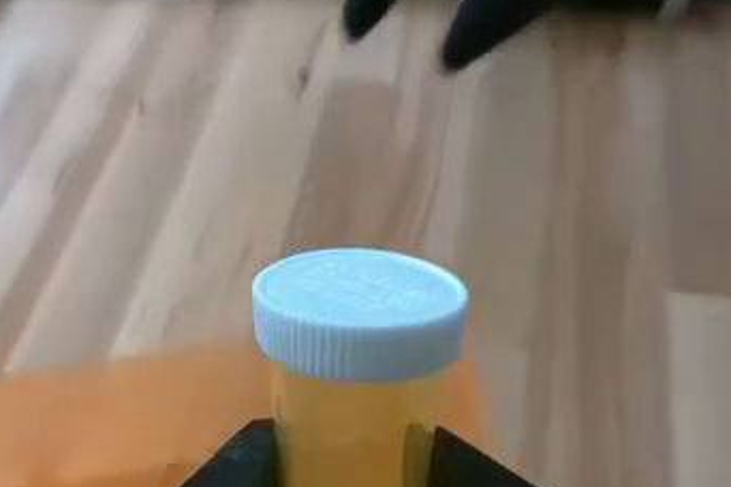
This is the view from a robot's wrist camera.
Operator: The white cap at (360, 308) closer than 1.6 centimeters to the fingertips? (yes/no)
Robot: No.
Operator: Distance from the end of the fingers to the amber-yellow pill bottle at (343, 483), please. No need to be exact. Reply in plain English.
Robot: Close to 2 centimeters.
